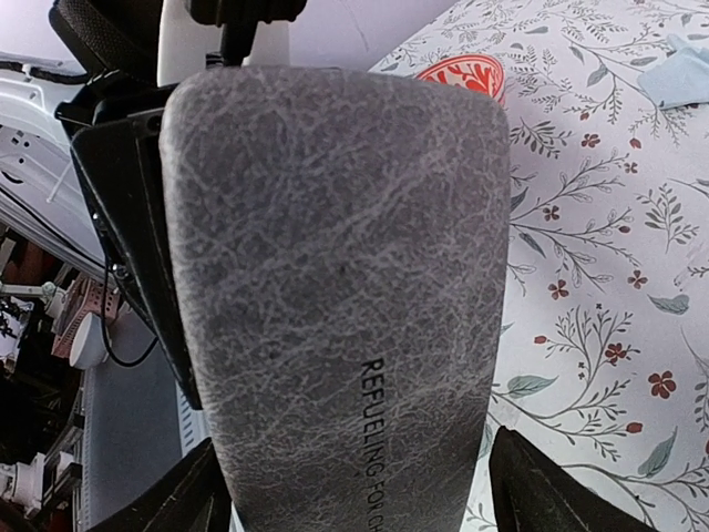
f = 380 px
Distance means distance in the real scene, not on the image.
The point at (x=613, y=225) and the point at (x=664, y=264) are 1.8 inches apart.
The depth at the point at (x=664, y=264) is 7.3 inches.
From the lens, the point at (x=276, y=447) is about 2.4 inches away.
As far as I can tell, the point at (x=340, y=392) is 2.5 inches from the camera.
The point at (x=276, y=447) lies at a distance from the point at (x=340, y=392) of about 0.6 inches.
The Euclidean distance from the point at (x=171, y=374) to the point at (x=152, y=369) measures 2.5 inches.
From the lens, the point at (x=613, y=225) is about 8.6 inches away.
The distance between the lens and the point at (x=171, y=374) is 17.6 inches.
